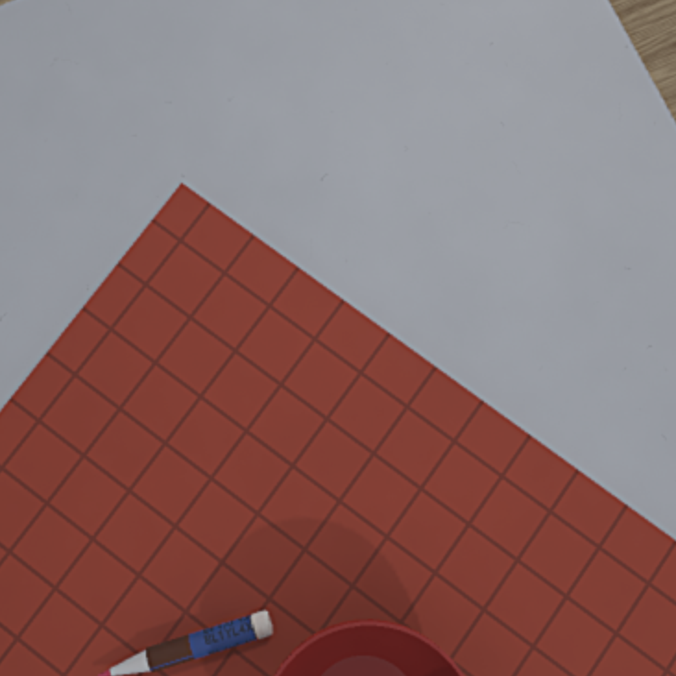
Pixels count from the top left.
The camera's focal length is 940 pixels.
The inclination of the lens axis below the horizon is 82 degrees.
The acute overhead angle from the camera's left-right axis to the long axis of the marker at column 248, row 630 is 17 degrees.
